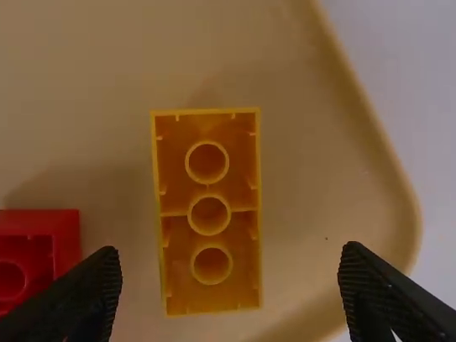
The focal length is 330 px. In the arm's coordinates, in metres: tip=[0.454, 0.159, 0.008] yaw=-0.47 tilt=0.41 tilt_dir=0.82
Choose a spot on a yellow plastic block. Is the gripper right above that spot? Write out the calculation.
Yellow plastic block: pixel (204, 149)
Where the gripper would land: (228, 250)
Gap right in the picture ≈ -0.007 m
Gap up in the picture ≈ 0.032 m
Picture right, in the arm's axes = (cos(yaw), sin(yaw)) = (cos(-0.47), sin(-0.47)) = (0.892, -0.453)
Picture up, in the arm's axes = (-sin(yaw), cos(yaw)) = (0.453, 0.892)
Move = gap right * picture right + gap up * picture up = -0.007 * (0.892, -0.453) + 0.032 * (0.453, 0.892) = (0.008, 0.032) m
New position = tip + move = (0.454, 0.159) + (0.008, 0.032) = (0.462, 0.191) m
Distance to move = sqrt(0.008^2 + 0.032^2) = 0.033 m
Lined up (within 0.02 m)? 0.033 >= 0.02, so no
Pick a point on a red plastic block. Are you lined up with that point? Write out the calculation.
Red plastic block: pixel (10, 253)
Where the gripper would land: (228, 250)
Gap right in the picture ≈ -0.066 m
Gap up in the picture ≈ 0.001 m
Picture right, in the arm's axes = (cos(yaw), sin(yaw)) = (cos(-0.47), sin(-0.47)) = (0.892, -0.453)
Picture up, in the arm's axes = (-sin(yaw), cos(yaw)) = (0.453, 0.892)
Move = gap right * picture right + gap up * picture up = -0.066 * (0.892, -0.453) + 0.001 * (0.453, 0.892) = (-0.058, 0.031) m
New position = tip + move = (0.454, 0.159) + (-0.058, 0.031) = (0.396, 0.190) m
Distance to move = sqrt((-0.058)^2 + 0.031^2) = 0.066 m
Lined up (within 0.02 m)? 0.066 >= 0.02, so no
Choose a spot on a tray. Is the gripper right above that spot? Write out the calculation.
Tray: pixel (81, 35)
Where the gripper would land: (228, 250)
Gap right in the picture ≈ -0.048 m
Gap up in the picture ≈ 0.070 m
Picture right, in the arm's axes = (cos(yaw), sin(yaw)) = (cos(-0.47), sin(-0.47)) = (0.892, -0.453)
Picture up, in the arm's axes = (-sin(yaw), cos(yaw)) = (0.453, 0.892)
Move = gap right * picture right + gap up * picture up = -0.048 * (0.892, -0.453) + 0.070 * (0.453, 0.892) = (-0.011, 0.084) m
New position = tip + move = (0.454, 0.159) + (-0.011, 0.084) = (0.443, 0.243) m
Distance to move = sqrt((-0.011)^2 + 0.084^2) = 0.085 m
Lined up (within 0.02 m)? 0.085 >= 0.02, so no
